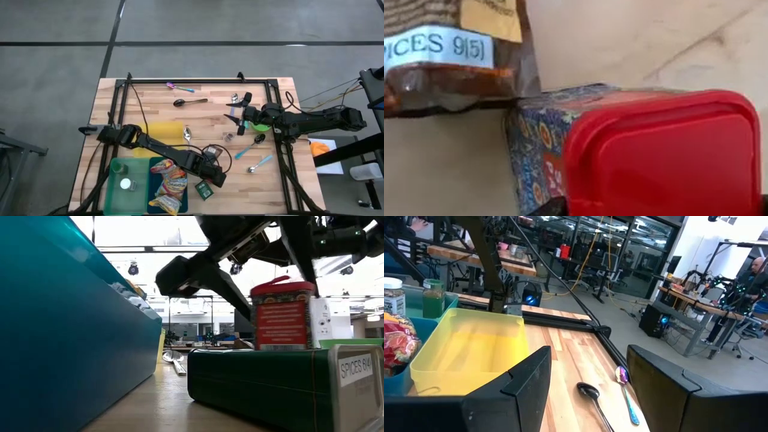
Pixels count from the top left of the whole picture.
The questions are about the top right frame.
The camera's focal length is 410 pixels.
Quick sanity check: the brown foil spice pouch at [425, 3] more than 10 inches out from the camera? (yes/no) No.
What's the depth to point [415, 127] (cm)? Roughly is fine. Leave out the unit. 14
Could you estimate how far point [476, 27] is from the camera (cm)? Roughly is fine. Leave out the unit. 12
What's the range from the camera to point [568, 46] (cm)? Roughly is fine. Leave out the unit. 16
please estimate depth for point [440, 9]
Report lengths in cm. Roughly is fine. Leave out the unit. 11
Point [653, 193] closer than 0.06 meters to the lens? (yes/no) No.
